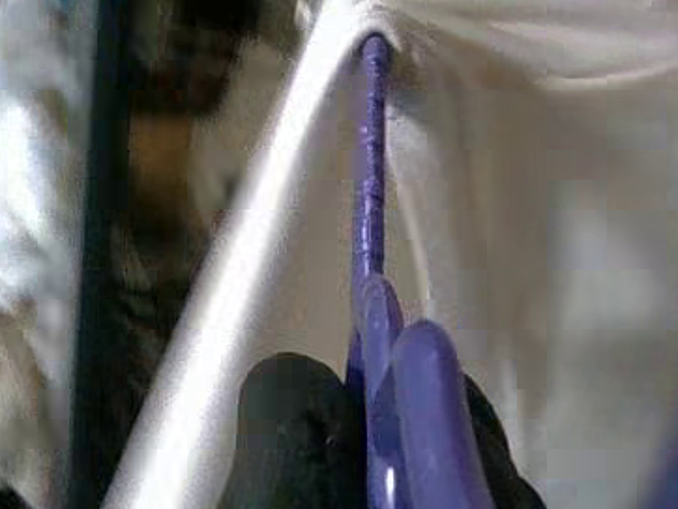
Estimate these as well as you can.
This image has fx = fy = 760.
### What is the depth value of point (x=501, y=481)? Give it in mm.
63

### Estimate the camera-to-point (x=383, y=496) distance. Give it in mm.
66

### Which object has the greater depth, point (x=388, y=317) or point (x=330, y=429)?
point (x=388, y=317)

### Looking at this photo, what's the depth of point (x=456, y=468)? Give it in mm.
63

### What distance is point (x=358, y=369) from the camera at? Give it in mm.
90

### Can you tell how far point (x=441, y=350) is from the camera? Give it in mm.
71

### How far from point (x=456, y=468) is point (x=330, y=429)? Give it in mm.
14

